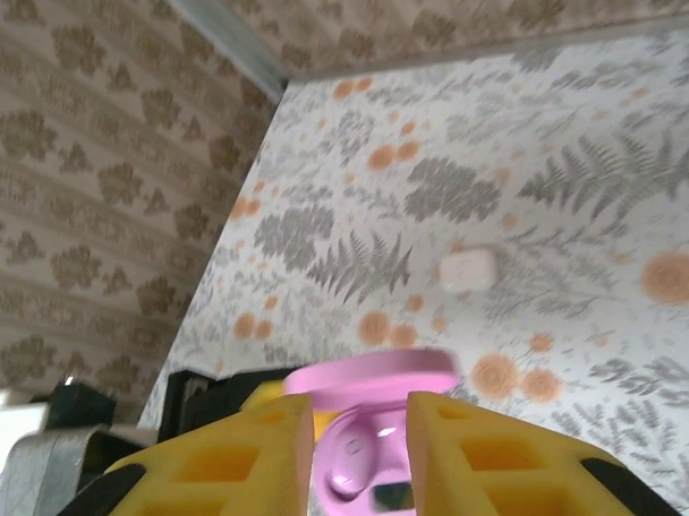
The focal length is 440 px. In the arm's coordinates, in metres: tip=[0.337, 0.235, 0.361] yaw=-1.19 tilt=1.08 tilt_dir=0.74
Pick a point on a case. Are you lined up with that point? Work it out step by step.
Case: at (367, 476)
Where the gripper would land if lowered straight down: (598, 473)
Offset right in the image ≈ -0.036 m
Offset up in the image ≈ -0.009 m
Image right, in the arm's axes = (cos(yaw), sin(yaw)) = (cos(-1.19), sin(-1.19)) = (0.372, -0.928)
Image up, in the arm's axes = (-sin(yaw), cos(yaw)) = (0.928, 0.372)
Move = offset right · image right + offset up · image up = -0.036 · (0.372, -0.928) + (-0.009) · (0.928, 0.372) = (-0.022, 0.030) m
New position = tip + move = (0.337, 0.235) + (-0.022, 0.030) = (0.315, 0.265) m
Distance to move = √((-0.022)² + 0.030²) = 0.037 m
Lined up (within 0.02 m)? 0.037 ≥ 0.02, so no
